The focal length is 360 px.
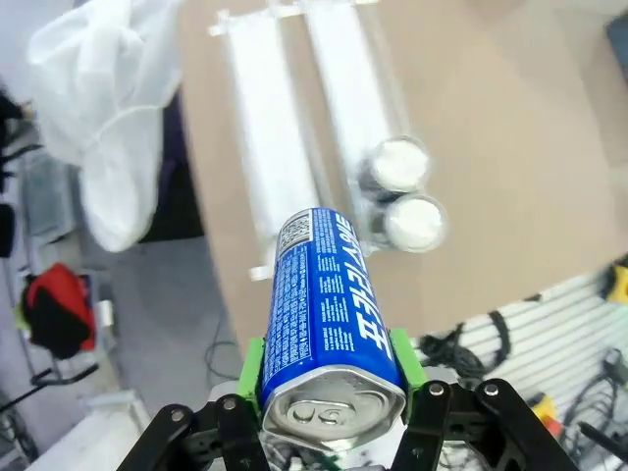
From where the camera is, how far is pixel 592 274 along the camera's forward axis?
1.969 feet

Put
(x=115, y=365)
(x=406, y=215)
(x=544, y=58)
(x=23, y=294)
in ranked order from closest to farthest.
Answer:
(x=406, y=215), (x=544, y=58), (x=23, y=294), (x=115, y=365)

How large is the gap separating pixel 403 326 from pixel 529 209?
0.840 feet

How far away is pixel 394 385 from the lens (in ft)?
0.346

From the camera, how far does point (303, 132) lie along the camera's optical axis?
457mm

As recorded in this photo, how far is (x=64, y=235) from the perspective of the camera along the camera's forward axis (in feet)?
4.438

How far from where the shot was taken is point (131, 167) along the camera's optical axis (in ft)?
2.785

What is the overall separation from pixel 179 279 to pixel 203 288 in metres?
0.113

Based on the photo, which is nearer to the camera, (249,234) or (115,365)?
(249,234)

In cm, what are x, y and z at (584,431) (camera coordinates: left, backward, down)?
(-52.1, -47.0, 36.7)

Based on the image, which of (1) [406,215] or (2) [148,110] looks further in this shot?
(2) [148,110]

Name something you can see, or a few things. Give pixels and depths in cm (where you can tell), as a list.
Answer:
- blue can (328, 305)
- white dispenser (261, 147): 45.4 cm

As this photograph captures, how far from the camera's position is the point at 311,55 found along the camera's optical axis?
453 mm

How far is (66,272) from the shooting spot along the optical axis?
3.806 ft

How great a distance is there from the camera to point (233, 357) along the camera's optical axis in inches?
54.74

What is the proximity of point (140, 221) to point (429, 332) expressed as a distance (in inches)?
29.78

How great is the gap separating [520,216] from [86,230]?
1604 mm

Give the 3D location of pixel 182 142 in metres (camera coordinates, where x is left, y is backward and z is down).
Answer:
(0.345, -0.861, -0.256)
